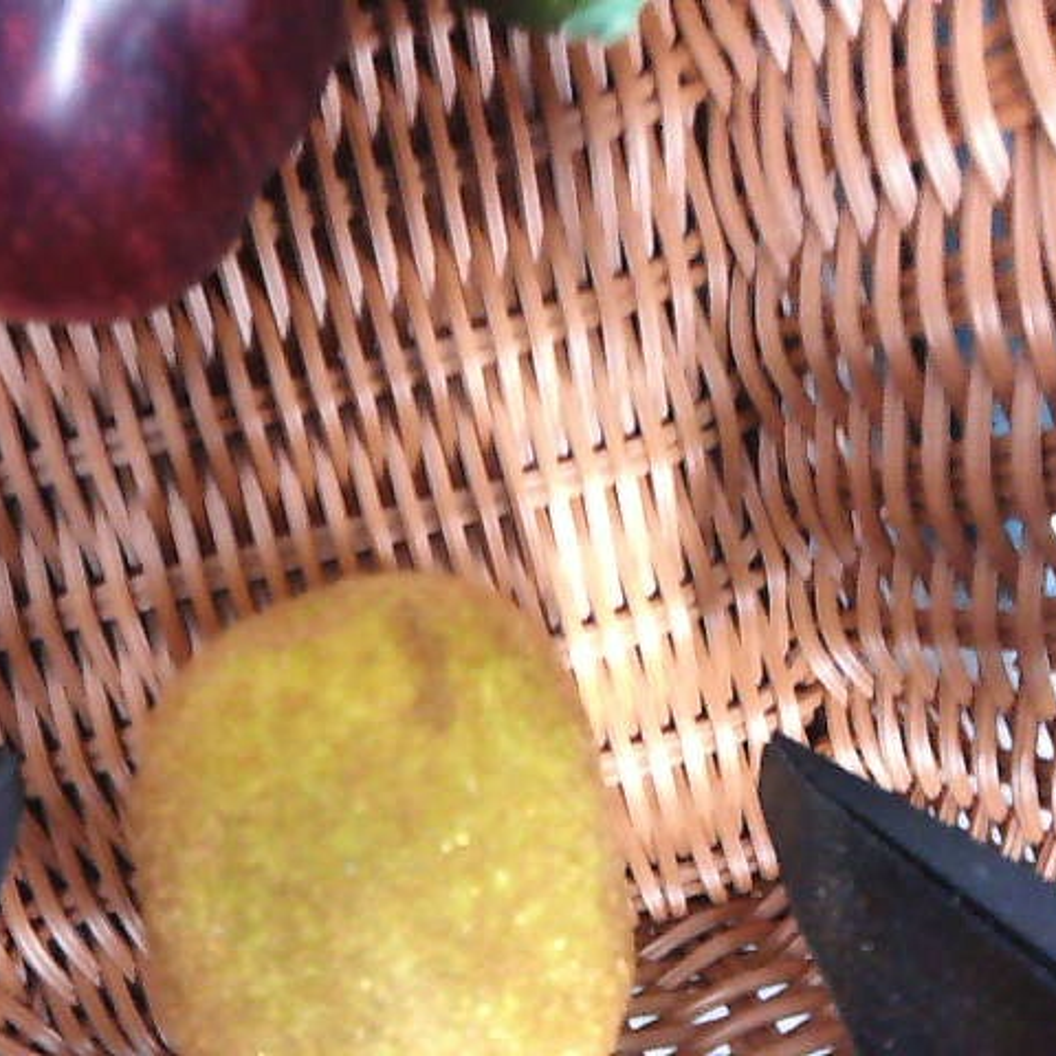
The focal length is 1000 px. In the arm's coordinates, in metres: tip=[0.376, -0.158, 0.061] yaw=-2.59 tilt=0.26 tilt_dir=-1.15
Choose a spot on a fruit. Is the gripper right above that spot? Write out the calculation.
Fruit: pixel (379, 826)
Going straight down, the gripper lands at: (403, 768)
Gap right in the picture ≈ -0.003 m
Gap up in the picture ≈ 0.001 m
Picture right, in the arm's axes = (cos(yaw), sin(yaw)) = (cos(-2.59), sin(-2.59)) = (-0.852, -0.524)
Picture up, in the arm's axes = (-sin(yaw), cos(yaw)) = (0.524, -0.852)
Move = gap right × picture right + gap up × picture up = -0.003 × (-0.852, -0.524) + 0.001 × (0.524, -0.852) = (0.003, 0.001) m
New position = tip + move = (0.376, -0.158) + (0.003, 0.001) = (0.379, -0.157) m
Distance to move = √(0.003² + 0.001²) = 0.003 m
Lined up (within 0.02 m)? 0.003 < 0.02, so yes
